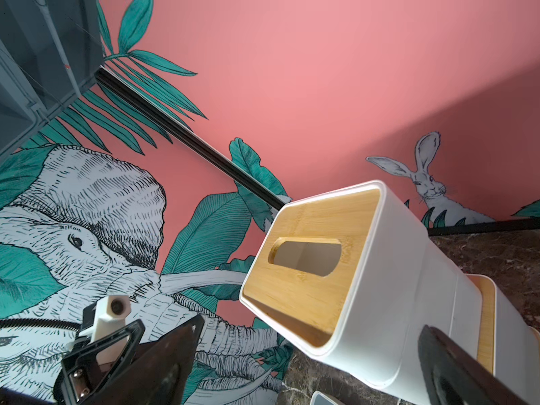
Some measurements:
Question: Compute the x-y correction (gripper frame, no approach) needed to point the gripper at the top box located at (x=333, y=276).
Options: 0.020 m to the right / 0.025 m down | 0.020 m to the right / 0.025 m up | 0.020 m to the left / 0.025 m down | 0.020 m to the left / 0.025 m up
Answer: 0.020 m to the right / 0.025 m down

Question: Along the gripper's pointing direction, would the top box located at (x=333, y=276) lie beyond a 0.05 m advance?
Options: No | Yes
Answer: Yes

